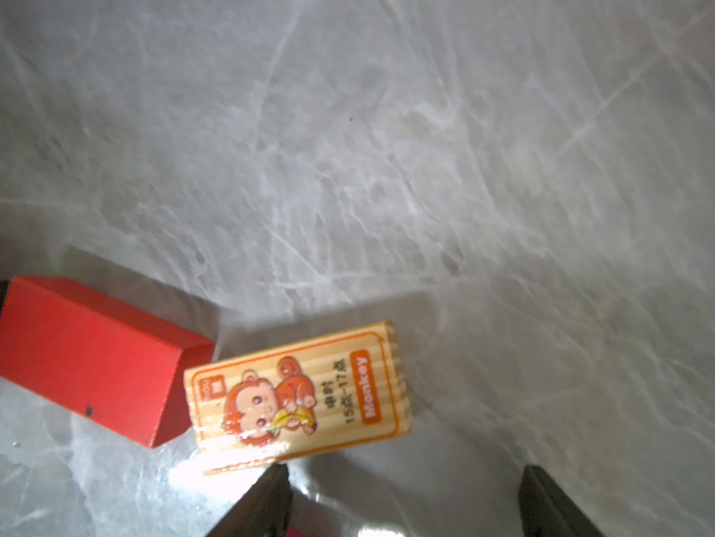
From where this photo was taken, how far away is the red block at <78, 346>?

Around 98 mm.

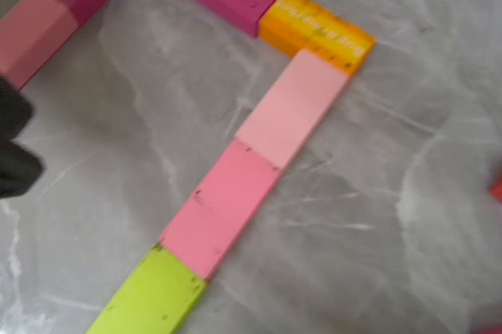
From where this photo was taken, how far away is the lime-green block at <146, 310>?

Around 149 mm.

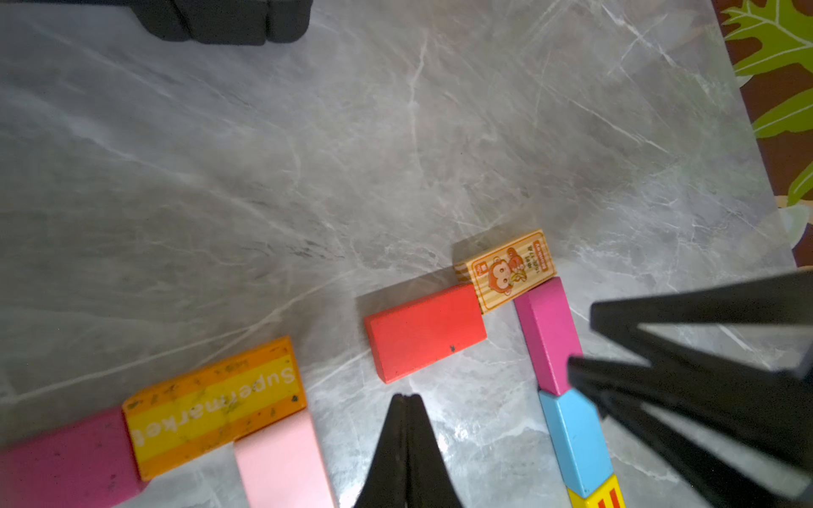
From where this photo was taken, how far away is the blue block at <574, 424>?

Around 170 mm.

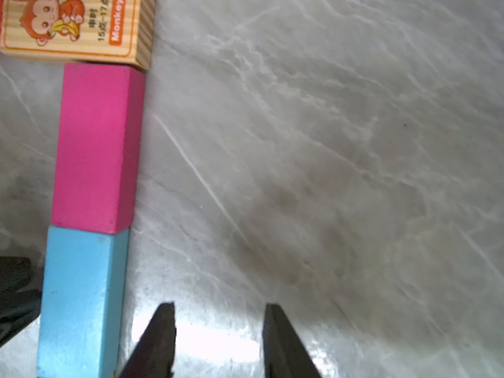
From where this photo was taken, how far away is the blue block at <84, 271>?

Around 120 mm.

